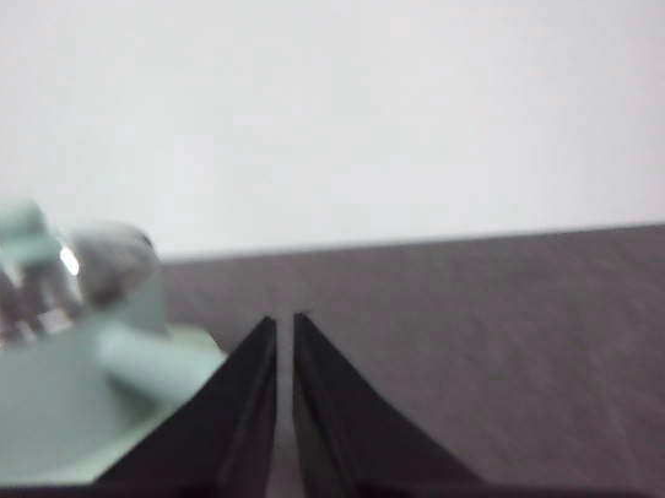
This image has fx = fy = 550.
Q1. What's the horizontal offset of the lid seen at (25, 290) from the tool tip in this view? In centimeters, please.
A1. left by 14.6

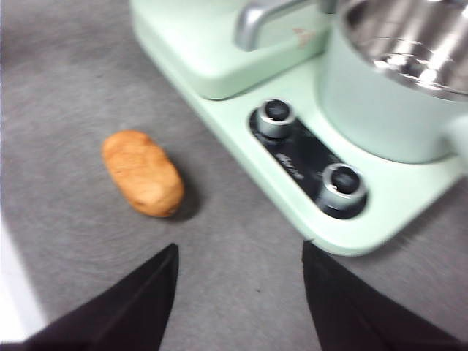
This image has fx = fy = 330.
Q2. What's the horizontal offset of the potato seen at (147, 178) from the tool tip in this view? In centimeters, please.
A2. left by 8.1

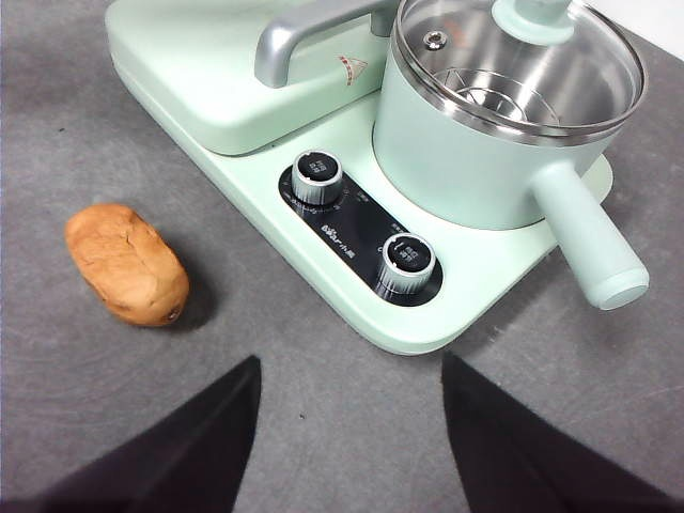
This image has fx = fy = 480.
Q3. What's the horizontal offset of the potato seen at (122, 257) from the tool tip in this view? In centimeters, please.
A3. left by 13.9

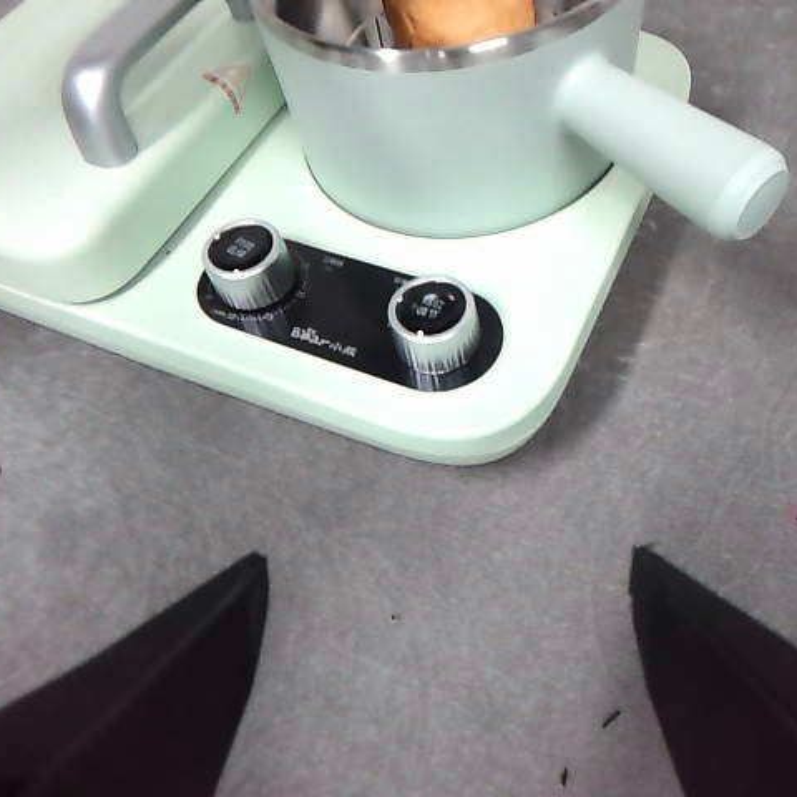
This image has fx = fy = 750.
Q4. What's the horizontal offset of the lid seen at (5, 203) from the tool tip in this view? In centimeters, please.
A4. left by 18.3

